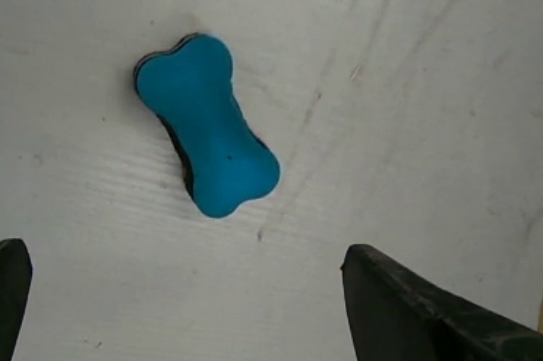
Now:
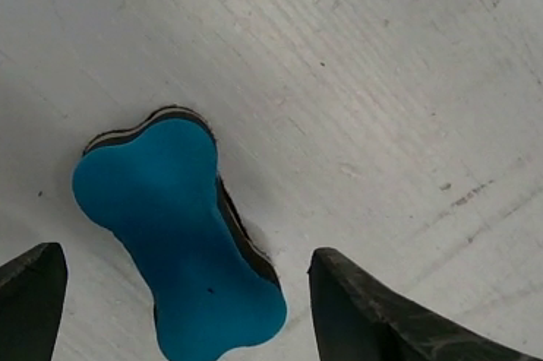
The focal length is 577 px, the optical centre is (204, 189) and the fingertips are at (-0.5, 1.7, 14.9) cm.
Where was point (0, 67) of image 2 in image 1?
[36, 50]
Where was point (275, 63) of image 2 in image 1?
out of view
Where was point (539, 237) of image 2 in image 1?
out of view
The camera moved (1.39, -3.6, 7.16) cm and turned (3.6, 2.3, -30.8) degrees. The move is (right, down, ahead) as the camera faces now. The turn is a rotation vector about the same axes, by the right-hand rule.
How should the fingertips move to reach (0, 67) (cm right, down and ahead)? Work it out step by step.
In image 1: (36, 50)
Lens distortion: small
Without the rotation = (36, 50) rotated by (-3.6, -2.3, 30.8) degrees = (100, 14)
Disparity in x = 100 - 0 = 100 px
Pixels from centre = 100 - 204 = -104 px
Depth = (focal length · move right - pixels from centre · move ahead) / disparity = (577 · 1.39 - (-104) · 7.16) / 100 = (802.03 - (-744.64)) / 100 = 1546.67 / 100 = 15.5 cm
Right of the camera = (x - centre x) · depth / focal length = (0 - 204) · 15.5 / 577 = -5.5 cm
Down from the camera = (y - centre y) · depth / focal length = (67 - 189) · 15.5 / 577 = -3.3 cm
From the fingertips = (right, down, depth) - fingertips = (-5.5, -3.3, 15.5) - (-0.5, 1.7, 14.9) = (-5.0, -5.0, 0.6) cm
If I closed now, would that point be between the fingertips? no
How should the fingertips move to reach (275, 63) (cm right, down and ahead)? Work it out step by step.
In image 1: out of view, so can't triangulate
Depth ≈ 15.9 cm
Right of the camera = (x - centre x) · depth / focal length = (275 - 204) · 15.9 / 577 = 2.0 cm
Down from the camera = (y - centre y) · depth / focal length = (63 - 189) · 15.9 / 577 = -3.5 cm
From the fingertips = (right, down, depth) - fingertips = (2.0, -3.5, 15.9) - (-0.5, 1.7, 14.9) = (2.5, -5.2, 1.0) cm
If I closed now, would that point be between the fingertips? no
